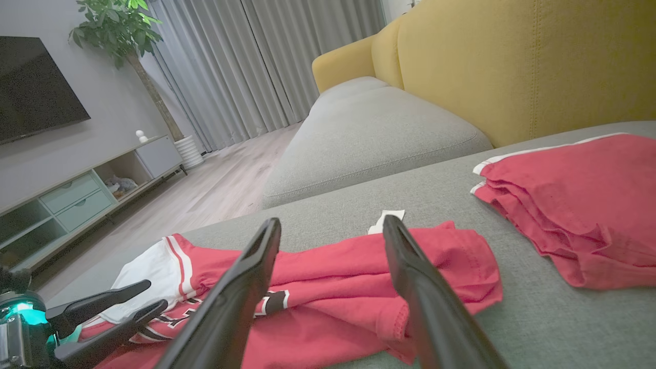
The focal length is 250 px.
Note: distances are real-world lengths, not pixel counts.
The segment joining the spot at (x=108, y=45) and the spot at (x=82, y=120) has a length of 3.2 ft.
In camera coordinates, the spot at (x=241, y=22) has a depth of 9.9 ft.
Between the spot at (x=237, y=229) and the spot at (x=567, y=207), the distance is 1.3 ft.
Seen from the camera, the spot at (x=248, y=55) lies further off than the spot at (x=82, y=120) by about 3.5 ft.
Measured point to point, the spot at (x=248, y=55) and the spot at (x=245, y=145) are 3.7 ft apart.
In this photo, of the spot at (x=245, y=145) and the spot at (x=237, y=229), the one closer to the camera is the spot at (x=237, y=229).
